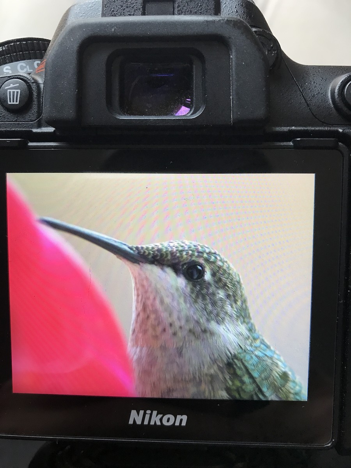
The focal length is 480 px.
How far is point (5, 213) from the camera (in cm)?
10.4
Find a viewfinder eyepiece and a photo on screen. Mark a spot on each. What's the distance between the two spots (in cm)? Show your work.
Viewfinder eyepiece: at (156, 87), depth ≈ 10.2 cm
Photo on screen: at (161, 285), depth ≈ 10.4 cm
Gap in the image plane ≈ 4.2 cm
Depth gap = 10.4 - 10.2 = 0.2 cm
Straight-line distance = sqrt(gap in the image plane^2 + depth gap^2) = sqrt(4.2^2 + 0.2^2) = 4.2 cm
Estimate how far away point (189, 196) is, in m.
0.101
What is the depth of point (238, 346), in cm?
10.3
